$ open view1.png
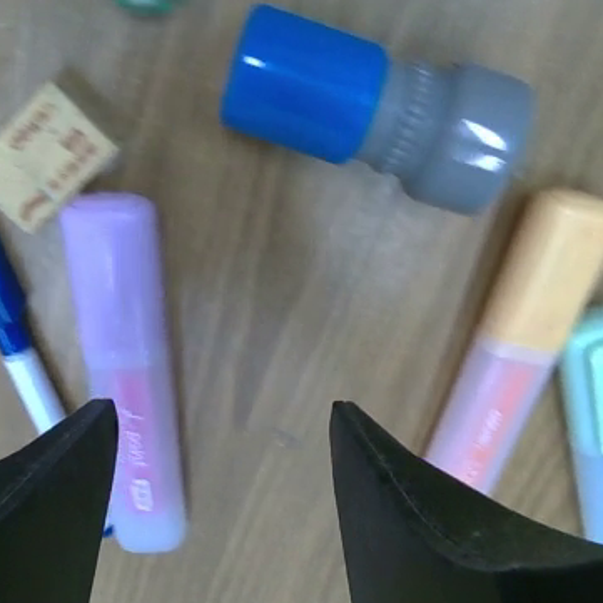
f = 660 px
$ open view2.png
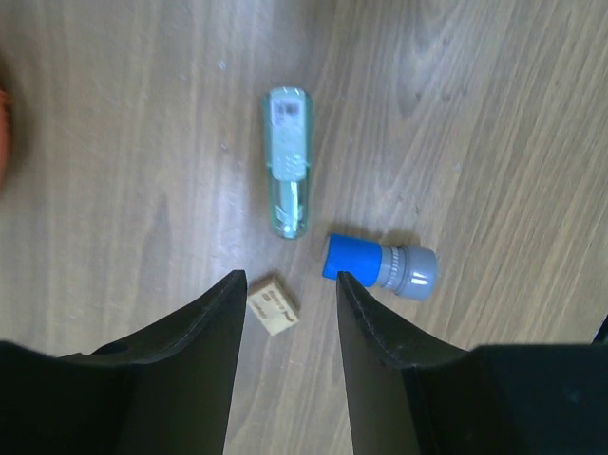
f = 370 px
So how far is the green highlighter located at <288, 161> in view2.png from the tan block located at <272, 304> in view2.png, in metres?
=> It's about 0.090 meters.
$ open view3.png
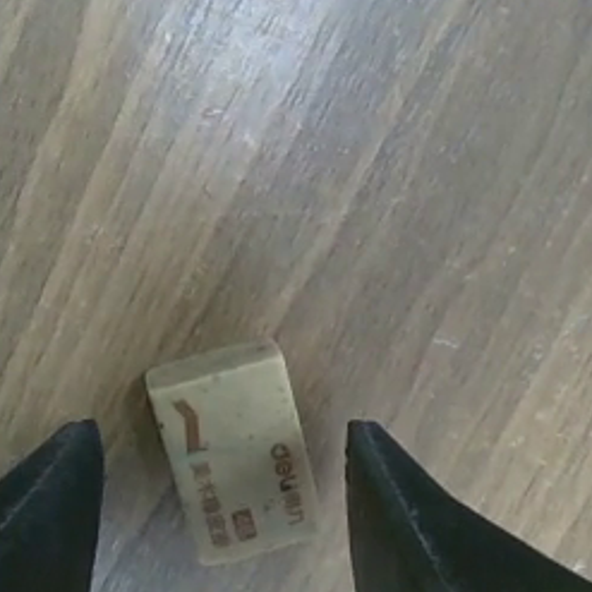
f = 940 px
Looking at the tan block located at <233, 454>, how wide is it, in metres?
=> Maybe 0.021 meters.
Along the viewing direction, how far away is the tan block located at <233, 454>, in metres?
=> Roughly 0.149 meters from the viewpoint.
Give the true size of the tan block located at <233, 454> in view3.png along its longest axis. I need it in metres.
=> Estimated 0.034 meters.
